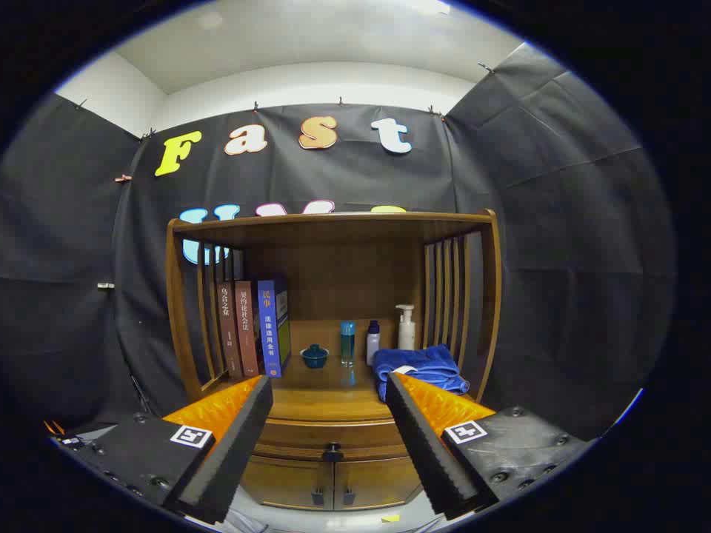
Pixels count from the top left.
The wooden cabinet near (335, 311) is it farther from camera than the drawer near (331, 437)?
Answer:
Yep.
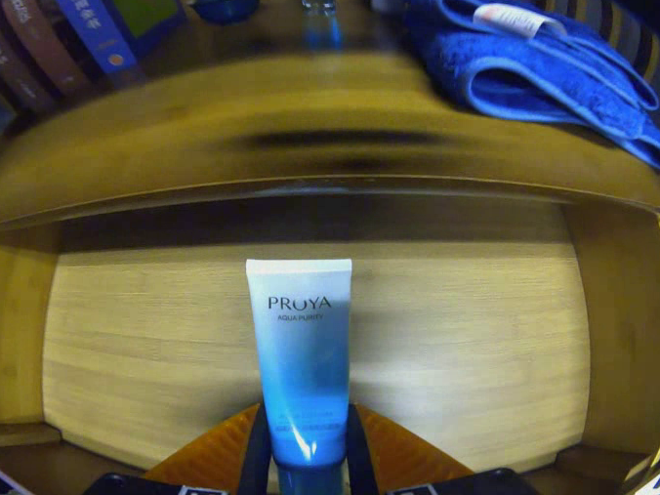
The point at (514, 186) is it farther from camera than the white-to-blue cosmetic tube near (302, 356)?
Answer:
Yep.
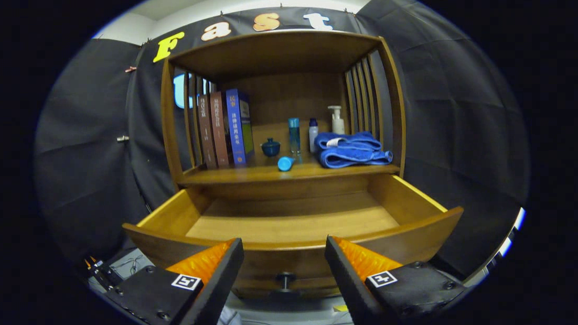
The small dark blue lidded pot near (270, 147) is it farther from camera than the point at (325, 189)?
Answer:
Yep.
